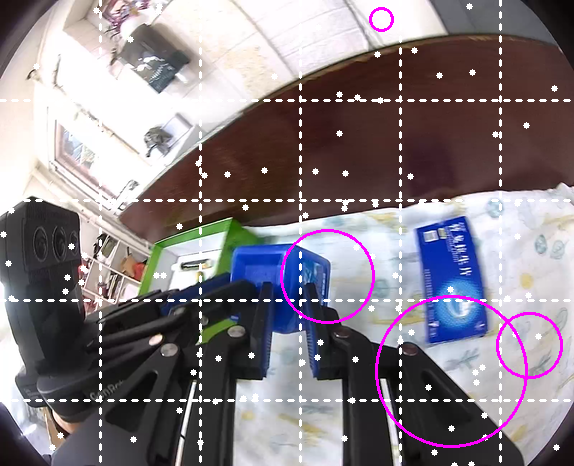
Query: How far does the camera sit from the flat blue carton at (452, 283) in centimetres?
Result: 13.5
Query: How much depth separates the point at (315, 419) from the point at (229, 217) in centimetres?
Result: 12.2
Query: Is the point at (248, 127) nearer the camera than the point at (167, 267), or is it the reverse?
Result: point at (248, 127)
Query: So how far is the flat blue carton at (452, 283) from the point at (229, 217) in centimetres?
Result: 25.5
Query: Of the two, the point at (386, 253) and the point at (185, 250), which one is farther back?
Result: point at (185, 250)
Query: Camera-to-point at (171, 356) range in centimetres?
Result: 6.0
